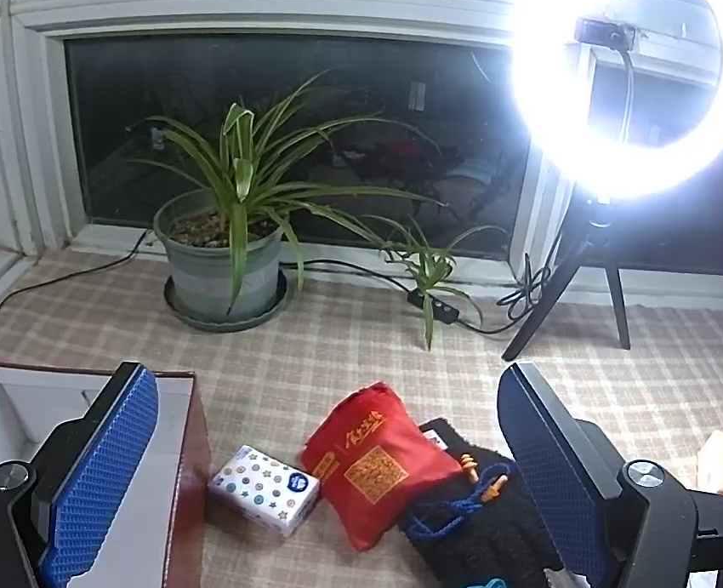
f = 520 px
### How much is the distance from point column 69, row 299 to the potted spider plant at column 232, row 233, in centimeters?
30.1 cm.

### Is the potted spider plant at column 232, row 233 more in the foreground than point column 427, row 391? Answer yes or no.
Yes.

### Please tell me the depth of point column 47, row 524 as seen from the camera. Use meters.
0.067 m.

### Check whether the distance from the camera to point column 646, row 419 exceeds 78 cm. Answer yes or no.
No.

